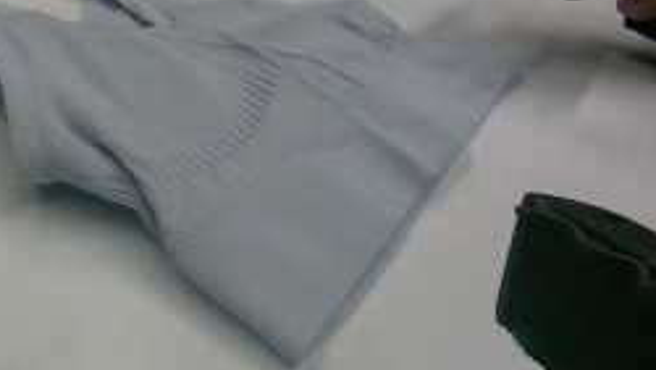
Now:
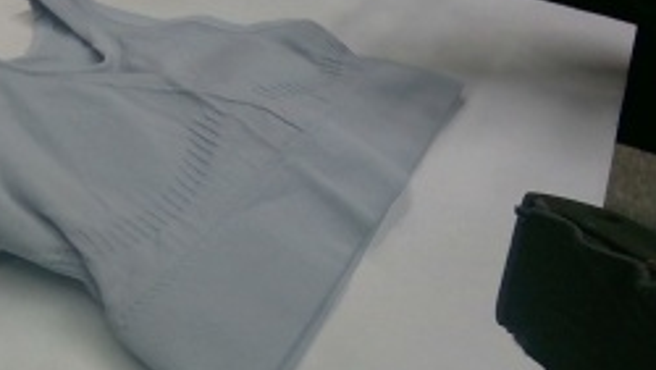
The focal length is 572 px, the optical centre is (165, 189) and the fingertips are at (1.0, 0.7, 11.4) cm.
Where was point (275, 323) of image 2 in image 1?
[336, 260]
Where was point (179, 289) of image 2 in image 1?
[237, 221]
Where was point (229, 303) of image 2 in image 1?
[289, 237]
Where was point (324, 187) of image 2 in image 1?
[383, 139]
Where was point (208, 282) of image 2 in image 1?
[267, 216]
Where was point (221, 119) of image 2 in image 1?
[277, 71]
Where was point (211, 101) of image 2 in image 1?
[266, 54]
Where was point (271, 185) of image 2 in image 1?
[329, 133]
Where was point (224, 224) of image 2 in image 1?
[281, 166]
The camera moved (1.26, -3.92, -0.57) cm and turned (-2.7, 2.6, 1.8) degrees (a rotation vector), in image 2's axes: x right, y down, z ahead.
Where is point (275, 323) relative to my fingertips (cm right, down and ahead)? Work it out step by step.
Same point in image 1: (336, 260)
Lens distortion: small
With the camera's turn undone = (336, 260) rotated by (2.7, -2.6, -1.8) degrees = (309, 227)
Disparity in y = 227 − 323 = -96 px
Pixels from centre = 227 − 189 = 38 px
Depth = (focal length × move down − pixels from centre × move ahead) ÷ disparity = (572 × (-3.92) − 38 × (-0.57)) ÷ (-96) = (-2242.24 − (-21.66)) ÷ (-96) = -2220.58 ÷ (-96) = 23.1 cm
Right of the camera = (x − centre x) × depth ÷ focal length = (275 − 165) × 23.1 ÷ 572 = 4.4 cm
Down from the camera = (y − centre y) × depth ÷ focal length = (323 − 189) × 23.1 ÷ 572 = 5.4 cm
Offset = (right, down, depth) − fingertips = (4.4, 5.4, 23.1) − (1.0, 0.7, 11.4) = (3.4, 4.7, 11.7) cm
Between the fingers? no
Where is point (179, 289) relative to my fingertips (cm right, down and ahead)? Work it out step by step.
Same point in image 1: (237, 221)
Lens distortion: small
With the camera's turn undone = (237, 221) rotated by (2.7, -2.6, -1.8) degrees = (211, 192)
Disparity in y = 192 − 289 = -97 px
Pixels from centre = 192 − 189 = 3 px
Depth = (focal length × move down − pixels from centre × move ahead) ÷ disparity = (572 × (-3.92) − 3 × (-0.57)) ÷ (-97) = (-2242.24 − (-1.71)) ÷ (-97) = -2240.53 ÷ (-97) = 23.1 cm
Right of the camera = (x − centre x) × depth ÷ focal length = (179 − 165) × 23.1 ÷ 572 = 0.6 cm
Down from the camera = (y − centre y) × depth ÷ focal length = (289 − 189) × 23.1 ÷ 572 = 4.0 cm
Offset = (right, down, depth) − fingertips = (0.6, 4.0, 23.1) − (1.0, 0.7, 11.4) = (-0.4, 3.3, 11.7) cm
Between the fingers? no
